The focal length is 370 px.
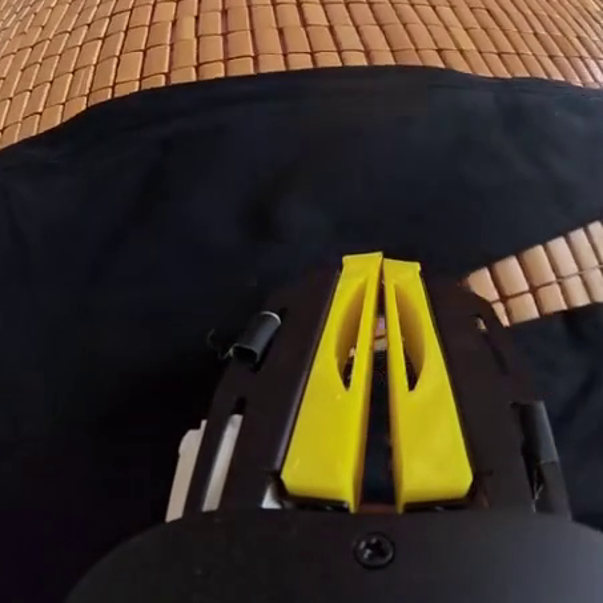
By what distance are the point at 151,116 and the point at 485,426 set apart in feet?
0.94

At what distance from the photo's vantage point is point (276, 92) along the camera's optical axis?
10.20 inches

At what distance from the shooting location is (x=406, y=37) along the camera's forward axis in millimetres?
293

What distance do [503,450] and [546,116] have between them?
32.9 cm

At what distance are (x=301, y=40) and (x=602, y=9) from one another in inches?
19.77

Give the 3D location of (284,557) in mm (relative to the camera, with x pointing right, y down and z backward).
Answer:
(-4, 39, -51)

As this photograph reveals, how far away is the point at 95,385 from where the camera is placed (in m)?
0.21

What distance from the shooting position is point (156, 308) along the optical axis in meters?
0.22

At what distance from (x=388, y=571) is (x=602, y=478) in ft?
0.77

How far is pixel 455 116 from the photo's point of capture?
25.2 cm

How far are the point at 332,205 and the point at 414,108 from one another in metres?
0.11

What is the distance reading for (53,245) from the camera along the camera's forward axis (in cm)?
22.7

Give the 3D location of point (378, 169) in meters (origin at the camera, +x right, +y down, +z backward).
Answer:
(0.050, -0.089, -0.238)

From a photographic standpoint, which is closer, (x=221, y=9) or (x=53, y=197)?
(x=53, y=197)

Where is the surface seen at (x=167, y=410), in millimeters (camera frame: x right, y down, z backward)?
(-77, 62, -207)

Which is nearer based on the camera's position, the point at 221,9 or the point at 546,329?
the point at 546,329

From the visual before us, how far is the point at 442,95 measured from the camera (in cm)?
25.8

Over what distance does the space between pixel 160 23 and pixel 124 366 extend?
0.33 m

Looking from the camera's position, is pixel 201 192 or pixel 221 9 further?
pixel 221 9

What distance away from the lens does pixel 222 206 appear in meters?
0.23

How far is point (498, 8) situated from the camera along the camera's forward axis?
1.032ft
